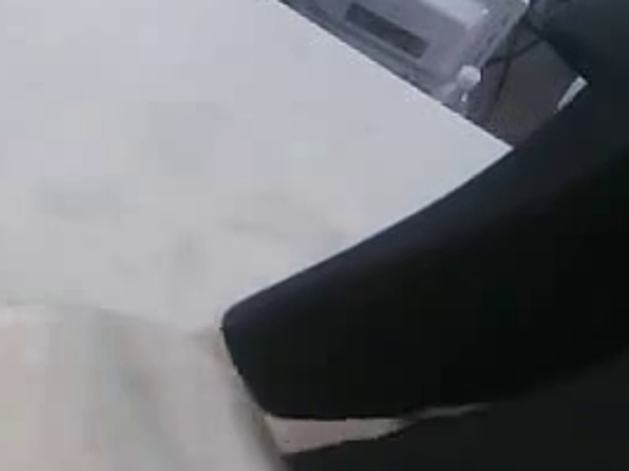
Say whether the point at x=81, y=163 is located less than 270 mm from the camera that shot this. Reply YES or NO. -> NO
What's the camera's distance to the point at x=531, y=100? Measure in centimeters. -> 307.6 cm
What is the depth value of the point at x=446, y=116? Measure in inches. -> 26.8 in
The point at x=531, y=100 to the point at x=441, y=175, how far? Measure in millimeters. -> 2510 mm
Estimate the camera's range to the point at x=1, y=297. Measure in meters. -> 0.445 m
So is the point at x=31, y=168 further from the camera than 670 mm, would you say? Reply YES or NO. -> NO
